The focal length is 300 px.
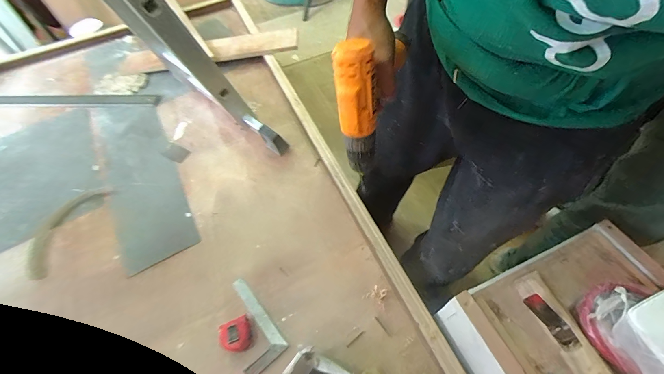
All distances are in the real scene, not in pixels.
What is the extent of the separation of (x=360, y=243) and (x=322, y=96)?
3.809 feet

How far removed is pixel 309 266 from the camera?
2.516ft

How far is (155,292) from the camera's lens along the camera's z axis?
76.3cm

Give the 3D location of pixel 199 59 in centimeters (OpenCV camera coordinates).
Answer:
(-32.7, -31.4, 74.0)

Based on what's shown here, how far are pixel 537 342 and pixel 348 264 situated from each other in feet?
1.311

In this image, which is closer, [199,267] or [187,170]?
[199,267]

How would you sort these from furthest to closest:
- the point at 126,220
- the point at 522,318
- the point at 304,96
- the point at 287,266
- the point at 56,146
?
the point at 304,96
the point at 56,146
the point at 126,220
the point at 287,266
the point at 522,318

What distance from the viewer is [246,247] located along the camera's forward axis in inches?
31.41

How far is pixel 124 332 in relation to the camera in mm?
733

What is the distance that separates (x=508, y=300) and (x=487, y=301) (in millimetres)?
36

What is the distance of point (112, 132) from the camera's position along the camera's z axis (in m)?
1.059

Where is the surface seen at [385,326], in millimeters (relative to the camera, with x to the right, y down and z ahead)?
(119, 312, 670)

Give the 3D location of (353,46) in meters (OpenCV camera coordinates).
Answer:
(0.024, -0.160, 0.343)

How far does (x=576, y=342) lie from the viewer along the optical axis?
462 mm

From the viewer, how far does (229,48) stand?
1225 millimetres

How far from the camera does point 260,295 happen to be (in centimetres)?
72.7

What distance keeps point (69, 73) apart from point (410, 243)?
63.01 inches

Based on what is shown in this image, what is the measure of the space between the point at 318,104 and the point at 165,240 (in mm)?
1116

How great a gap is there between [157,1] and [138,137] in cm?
58.4

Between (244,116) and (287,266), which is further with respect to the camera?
(244,116)

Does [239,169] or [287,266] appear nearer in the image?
[287,266]

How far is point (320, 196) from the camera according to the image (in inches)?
34.02

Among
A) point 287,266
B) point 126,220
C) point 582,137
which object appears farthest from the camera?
point 126,220
